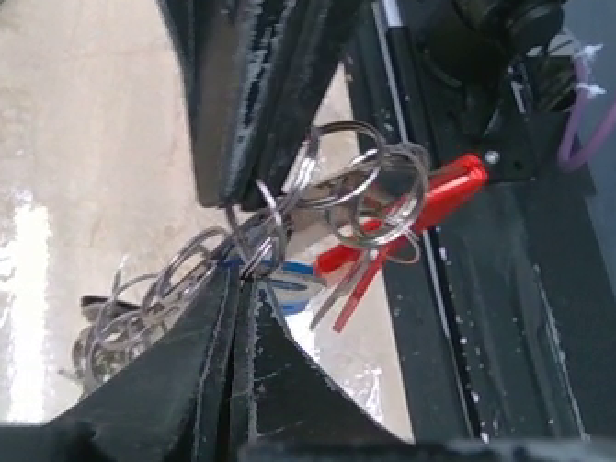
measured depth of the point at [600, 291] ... 48 cm
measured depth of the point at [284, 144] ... 13 cm
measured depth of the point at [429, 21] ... 51 cm
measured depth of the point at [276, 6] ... 11 cm
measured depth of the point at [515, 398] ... 45 cm
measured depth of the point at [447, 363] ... 45 cm
